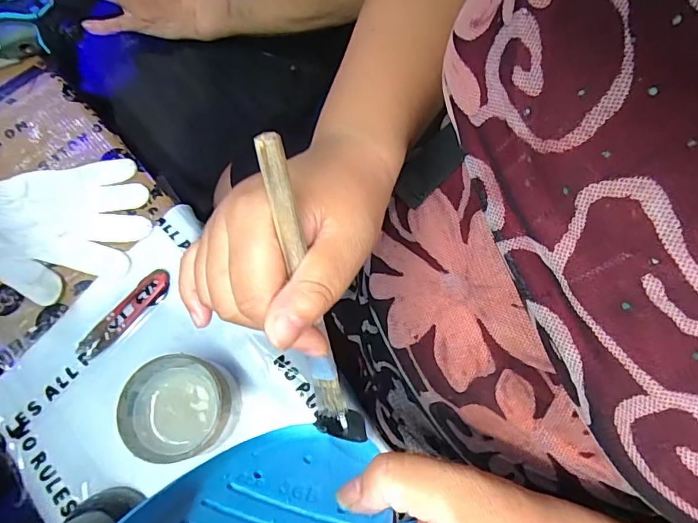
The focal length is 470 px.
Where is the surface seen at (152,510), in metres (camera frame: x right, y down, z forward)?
(-0.075, 0.095, 0.188)

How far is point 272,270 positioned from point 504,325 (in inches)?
5.26

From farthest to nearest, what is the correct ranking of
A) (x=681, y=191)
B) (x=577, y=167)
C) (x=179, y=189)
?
(x=179, y=189), (x=577, y=167), (x=681, y=191)

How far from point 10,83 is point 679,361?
0.686 m

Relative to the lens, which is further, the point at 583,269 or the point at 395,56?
the point at 395,56

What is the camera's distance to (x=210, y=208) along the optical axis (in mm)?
669

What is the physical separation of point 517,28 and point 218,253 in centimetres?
16.2

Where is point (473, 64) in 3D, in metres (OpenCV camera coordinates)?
(0.060, -0.095, 0.217)

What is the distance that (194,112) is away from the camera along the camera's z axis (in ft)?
2.194

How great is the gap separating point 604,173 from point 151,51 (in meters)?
0.714

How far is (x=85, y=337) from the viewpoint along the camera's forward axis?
45.3 centimetres

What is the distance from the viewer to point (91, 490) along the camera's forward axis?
1.355 ft

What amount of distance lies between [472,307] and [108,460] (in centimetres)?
34.9

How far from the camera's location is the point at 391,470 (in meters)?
0.203

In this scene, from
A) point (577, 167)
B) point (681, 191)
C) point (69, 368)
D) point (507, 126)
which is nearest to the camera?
point (681, 191)

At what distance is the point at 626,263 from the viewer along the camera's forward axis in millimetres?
162

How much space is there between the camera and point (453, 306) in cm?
27.5

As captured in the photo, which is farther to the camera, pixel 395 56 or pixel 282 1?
pixel 282 1

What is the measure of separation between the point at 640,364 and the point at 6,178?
58.5 centimetres

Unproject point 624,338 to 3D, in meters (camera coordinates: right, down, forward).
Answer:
(0.100, 0.028, 0.167)

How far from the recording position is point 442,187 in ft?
0.926

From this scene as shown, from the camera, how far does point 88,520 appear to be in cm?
36.5

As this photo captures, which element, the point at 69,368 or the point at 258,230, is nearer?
the point at 258,230
